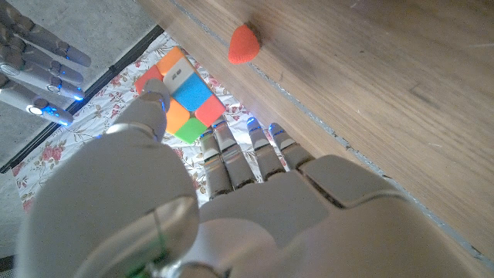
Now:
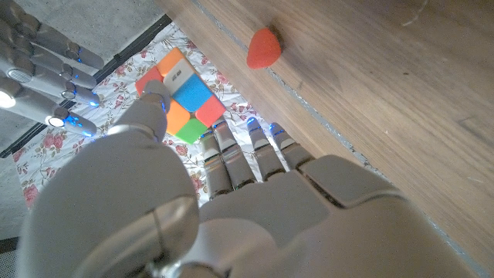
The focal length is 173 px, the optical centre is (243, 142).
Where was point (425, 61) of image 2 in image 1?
[374, 37]
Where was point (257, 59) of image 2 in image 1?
[238, 54]
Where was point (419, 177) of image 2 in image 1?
[392, 152]
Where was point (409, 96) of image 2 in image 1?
[368, 72]
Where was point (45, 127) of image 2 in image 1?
[44, 139]
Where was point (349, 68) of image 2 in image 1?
[317, 53]
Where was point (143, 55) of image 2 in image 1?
[137, 65]
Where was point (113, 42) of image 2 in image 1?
[108, 54]
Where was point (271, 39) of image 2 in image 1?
[249, 35]
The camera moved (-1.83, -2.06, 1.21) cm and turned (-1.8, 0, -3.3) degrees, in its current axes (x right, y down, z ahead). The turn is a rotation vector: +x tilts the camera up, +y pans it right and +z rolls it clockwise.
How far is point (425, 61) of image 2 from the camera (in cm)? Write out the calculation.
Match in image 1: (374, 37)
Lens distortion: small, but non-square pixels can throw off triangulation
Estimated depth ≈ 11.2 cm
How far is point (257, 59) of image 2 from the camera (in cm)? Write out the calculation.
Match in image 1: (238, 54)
Lens distortion: small, but non-square pixels can throw off triangulation
Estimated depth ≈ 21.5 cm
